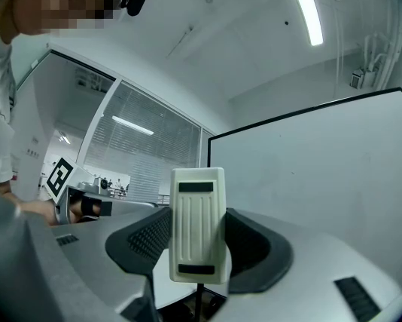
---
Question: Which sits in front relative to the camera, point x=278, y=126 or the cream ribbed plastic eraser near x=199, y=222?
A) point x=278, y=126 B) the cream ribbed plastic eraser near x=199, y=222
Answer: B

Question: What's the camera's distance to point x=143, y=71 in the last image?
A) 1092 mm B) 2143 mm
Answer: A

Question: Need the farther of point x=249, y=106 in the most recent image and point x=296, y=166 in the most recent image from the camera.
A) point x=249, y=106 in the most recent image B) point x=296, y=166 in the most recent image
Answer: A

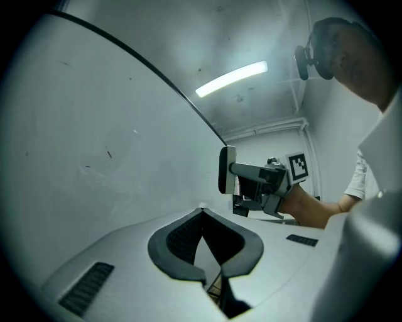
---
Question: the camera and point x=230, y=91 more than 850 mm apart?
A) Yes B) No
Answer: A

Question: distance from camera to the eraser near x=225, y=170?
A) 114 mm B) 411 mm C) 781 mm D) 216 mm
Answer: D

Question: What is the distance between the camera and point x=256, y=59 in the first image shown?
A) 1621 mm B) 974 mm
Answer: A

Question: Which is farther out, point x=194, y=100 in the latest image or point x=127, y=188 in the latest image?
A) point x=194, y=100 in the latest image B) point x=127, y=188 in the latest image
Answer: A

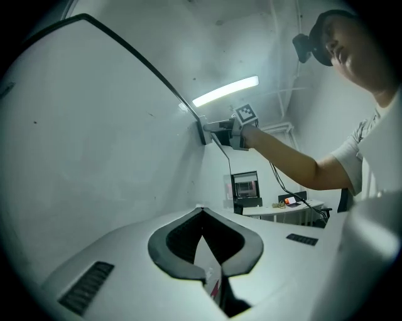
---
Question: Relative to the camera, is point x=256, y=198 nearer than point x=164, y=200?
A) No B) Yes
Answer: A

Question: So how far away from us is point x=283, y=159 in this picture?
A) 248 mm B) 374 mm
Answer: A

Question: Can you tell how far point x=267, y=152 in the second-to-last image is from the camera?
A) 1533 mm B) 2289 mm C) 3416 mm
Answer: B

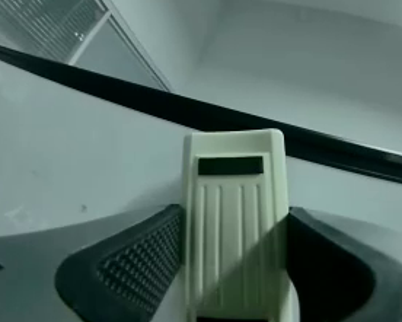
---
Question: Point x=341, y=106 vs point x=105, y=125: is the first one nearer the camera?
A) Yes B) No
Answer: B

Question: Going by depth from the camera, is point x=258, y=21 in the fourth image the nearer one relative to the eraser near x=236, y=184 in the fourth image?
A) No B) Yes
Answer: A

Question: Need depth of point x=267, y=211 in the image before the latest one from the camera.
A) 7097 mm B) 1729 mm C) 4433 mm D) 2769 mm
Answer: B

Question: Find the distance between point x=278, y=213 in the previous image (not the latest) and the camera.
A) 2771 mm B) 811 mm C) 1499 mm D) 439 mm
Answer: C

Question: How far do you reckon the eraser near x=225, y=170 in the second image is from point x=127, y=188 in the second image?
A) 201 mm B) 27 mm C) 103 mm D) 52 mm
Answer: A

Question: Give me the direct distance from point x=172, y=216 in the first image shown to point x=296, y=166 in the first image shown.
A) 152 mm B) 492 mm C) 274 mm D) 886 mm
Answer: B

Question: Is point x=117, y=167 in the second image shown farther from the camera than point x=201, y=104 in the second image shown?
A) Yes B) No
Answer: B

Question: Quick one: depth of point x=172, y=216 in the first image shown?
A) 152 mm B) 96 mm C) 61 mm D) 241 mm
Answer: B

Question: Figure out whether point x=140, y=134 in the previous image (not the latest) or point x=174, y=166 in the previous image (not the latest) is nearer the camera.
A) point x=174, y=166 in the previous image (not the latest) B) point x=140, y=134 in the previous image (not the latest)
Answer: B

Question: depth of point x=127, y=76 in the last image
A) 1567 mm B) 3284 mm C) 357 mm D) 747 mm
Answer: A

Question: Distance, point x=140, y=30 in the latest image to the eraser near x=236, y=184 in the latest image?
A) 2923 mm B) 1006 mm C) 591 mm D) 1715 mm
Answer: D

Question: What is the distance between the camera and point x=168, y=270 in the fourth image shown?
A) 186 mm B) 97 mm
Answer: B

